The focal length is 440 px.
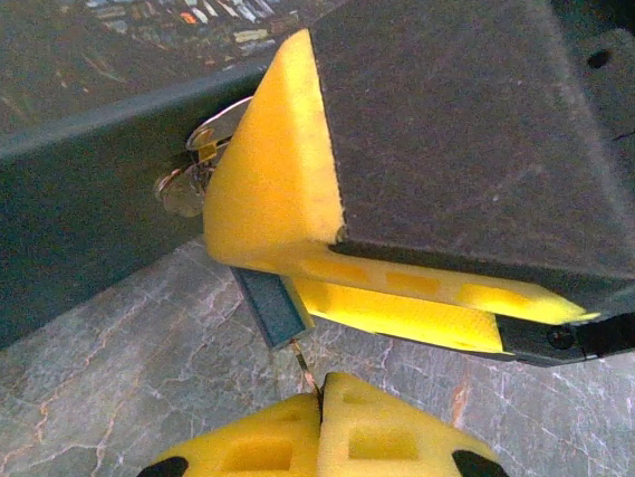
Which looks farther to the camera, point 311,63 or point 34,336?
point 34,336

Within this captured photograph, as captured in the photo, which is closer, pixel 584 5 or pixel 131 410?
pixel 584 5

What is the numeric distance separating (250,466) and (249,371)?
61mm

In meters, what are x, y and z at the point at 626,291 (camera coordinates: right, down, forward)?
(0.033, 0.006, 0.046)

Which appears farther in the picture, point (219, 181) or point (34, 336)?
point (34, 336)

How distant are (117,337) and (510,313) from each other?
0.097 m

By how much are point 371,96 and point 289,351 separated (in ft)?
0.313

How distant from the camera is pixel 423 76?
5.7cm

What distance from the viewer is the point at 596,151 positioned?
0.049 meters

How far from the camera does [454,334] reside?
0.108 meters

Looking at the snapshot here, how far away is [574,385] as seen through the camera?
7.33 inches

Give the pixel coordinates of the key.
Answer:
(302, 361)

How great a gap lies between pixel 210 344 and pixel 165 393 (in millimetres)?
18

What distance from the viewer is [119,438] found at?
10.5 centimetres

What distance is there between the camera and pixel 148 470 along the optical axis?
0.060m

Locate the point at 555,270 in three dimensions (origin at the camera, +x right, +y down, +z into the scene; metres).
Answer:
(0.025, 0.003, 0.046)

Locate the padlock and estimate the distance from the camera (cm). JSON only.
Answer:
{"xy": [267, 309], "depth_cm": 8.6}

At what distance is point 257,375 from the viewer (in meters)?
0.128

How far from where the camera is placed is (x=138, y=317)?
0.395 feet

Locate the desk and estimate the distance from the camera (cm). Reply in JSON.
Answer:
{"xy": [97, 397], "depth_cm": 10.7}
